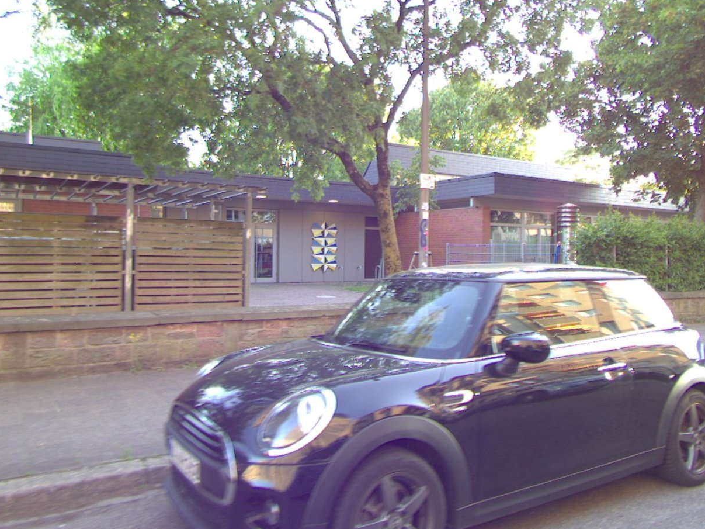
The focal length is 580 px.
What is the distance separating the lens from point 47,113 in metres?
33.3

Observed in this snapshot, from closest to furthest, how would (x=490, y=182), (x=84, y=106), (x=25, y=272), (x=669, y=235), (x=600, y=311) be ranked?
(x=600, y=311), (x=25, y=272), (x=84, y=106), (x=669, y=235), (x=490, y=182)

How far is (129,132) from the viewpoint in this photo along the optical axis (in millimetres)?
7183

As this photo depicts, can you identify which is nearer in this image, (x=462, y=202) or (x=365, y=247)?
(x=462, y=202)

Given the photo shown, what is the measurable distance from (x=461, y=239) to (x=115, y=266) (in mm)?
14160

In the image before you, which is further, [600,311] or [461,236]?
[461,236]

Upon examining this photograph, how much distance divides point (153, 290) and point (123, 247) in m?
0.84

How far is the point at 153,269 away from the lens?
896 centimetres

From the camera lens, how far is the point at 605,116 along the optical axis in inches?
745

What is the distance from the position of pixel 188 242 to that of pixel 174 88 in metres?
3.61

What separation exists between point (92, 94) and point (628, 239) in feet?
36.5

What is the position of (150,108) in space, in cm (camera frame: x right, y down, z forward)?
(-270, -200, 746)

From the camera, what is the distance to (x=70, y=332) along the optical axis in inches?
236

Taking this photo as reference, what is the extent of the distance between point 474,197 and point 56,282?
14874 millimetres

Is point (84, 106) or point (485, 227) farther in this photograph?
point (485, 227)

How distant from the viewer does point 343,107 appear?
24.6 ft

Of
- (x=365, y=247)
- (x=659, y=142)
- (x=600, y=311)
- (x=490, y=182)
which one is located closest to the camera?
(x=600, y=311)

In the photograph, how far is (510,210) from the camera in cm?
2428

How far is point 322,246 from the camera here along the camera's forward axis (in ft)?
74.7

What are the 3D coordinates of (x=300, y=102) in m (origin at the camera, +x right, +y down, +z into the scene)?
(-0.68, -2.02, 7.30)

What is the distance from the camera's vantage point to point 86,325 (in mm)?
6110

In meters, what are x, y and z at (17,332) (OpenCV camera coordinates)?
(-3.43, 0.66, 5.72)

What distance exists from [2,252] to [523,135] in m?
64.8
